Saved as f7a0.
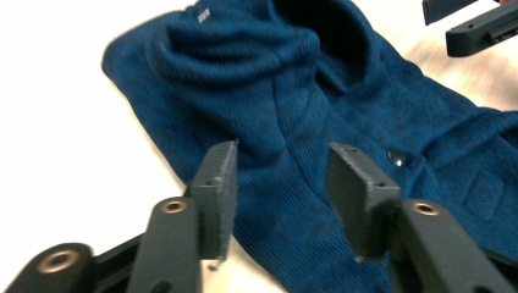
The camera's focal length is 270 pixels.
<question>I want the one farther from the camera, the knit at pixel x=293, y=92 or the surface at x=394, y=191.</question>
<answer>The knit at pixel x=293, y=92.</answer>
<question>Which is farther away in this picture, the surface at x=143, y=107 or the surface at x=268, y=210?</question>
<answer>The surface at x=143, y=107.</answer>
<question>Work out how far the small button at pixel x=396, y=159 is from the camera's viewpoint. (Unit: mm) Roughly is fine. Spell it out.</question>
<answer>One hundred eighty-one millimetres.</answer>
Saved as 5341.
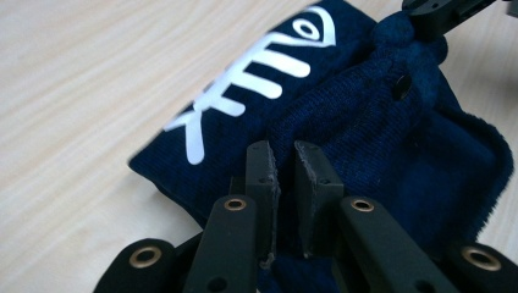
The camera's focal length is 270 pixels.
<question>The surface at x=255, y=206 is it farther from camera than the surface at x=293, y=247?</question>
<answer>No.</answer>
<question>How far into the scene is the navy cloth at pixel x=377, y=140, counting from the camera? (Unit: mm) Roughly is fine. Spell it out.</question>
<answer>One hundred ten millimetres.</answer>
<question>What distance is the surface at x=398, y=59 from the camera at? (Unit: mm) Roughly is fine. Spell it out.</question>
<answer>One hundred twenty-four millimetres.</answer>
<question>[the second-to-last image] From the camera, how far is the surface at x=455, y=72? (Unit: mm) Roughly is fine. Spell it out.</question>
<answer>Two hundred forty-nine millimetres.</answer>
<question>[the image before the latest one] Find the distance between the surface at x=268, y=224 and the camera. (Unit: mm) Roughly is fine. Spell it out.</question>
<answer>One hundred thirty-eight millimetres.</answer>
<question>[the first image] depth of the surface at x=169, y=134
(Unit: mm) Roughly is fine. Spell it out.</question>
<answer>One hundred fifty-nine millimetres.</answer>
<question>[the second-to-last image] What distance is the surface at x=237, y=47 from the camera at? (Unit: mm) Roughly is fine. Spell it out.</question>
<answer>One hundred thirty-nine millimetres.</answer>
